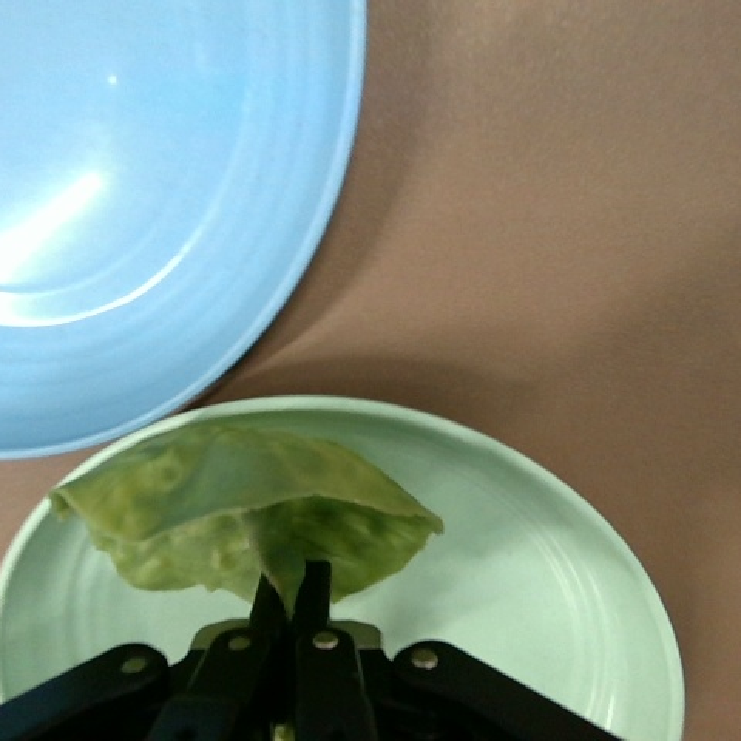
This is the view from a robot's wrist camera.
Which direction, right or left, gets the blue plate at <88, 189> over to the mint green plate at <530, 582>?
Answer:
right
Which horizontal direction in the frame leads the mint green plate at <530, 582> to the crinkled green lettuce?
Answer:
left
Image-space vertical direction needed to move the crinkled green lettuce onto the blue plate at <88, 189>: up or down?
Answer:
up
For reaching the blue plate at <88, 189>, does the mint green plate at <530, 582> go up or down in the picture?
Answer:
up
